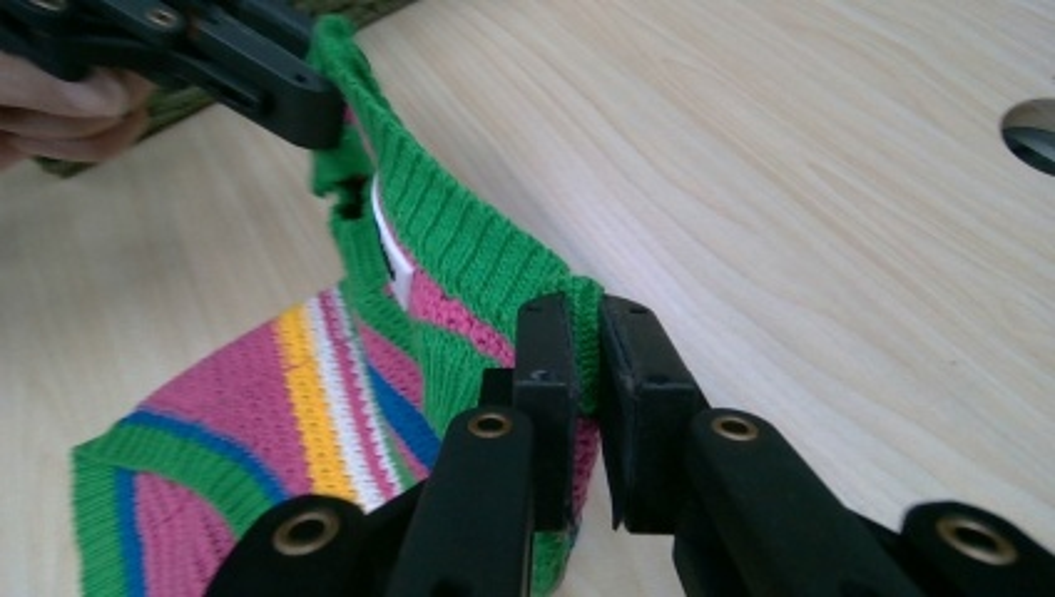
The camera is 208 mm above the table.
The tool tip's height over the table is 104 mm.
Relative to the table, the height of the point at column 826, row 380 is 0 mm.
